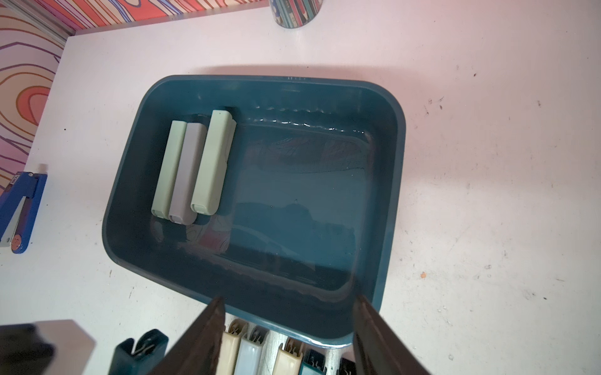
Along the gripper's pointing direction, the dark teal storage box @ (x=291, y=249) lies ahead of the fingertips by 0.152 m.
Seen from the wrist camera, the dark teal storage box is offset from the fingertips by 0.003 m to the left.
